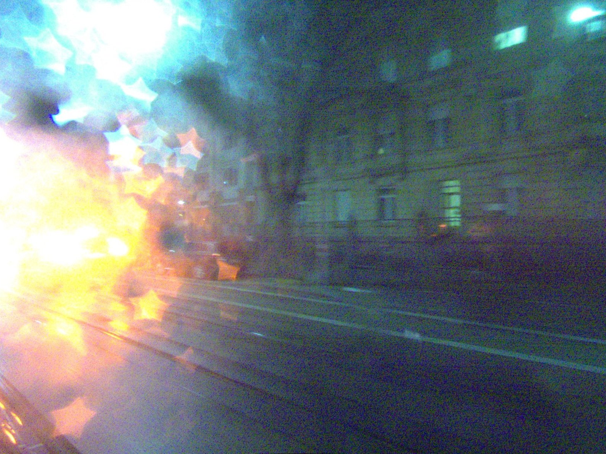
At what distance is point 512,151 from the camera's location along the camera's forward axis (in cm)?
1656

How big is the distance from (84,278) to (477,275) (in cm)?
1156

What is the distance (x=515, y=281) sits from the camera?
11.0 metres

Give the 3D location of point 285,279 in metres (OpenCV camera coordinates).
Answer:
(-0.56, 1.57, 11.74)

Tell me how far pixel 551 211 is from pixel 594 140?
2.99 metres

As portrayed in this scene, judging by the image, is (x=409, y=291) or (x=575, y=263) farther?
(x=575, y=263)

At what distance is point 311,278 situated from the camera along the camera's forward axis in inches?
486

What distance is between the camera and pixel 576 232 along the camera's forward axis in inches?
518

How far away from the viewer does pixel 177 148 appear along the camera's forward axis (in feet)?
114

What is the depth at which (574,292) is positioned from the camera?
29.7 feet

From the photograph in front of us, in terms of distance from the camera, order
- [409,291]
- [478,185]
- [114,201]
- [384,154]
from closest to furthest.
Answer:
1. [409,291]
2. [478,185]
3. [384,154]
4. [114,201]

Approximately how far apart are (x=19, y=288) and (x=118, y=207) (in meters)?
40.1

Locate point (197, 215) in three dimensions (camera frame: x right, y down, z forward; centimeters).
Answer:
(-934, -98, 3332)

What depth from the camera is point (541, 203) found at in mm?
15900

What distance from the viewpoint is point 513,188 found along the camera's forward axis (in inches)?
670

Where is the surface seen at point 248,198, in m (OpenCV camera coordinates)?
(-4.11, -2.08, 28.61)

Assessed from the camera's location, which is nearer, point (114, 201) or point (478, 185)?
point (478, 185)

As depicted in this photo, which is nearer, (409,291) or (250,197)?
(409,291)

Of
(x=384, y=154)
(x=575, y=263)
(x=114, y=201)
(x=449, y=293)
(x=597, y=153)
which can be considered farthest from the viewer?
(x=114, y=201)

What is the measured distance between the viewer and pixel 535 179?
632 inches

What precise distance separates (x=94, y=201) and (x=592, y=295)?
2035 inches

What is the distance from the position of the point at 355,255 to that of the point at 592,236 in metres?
8.47

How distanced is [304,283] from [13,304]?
7061 mm
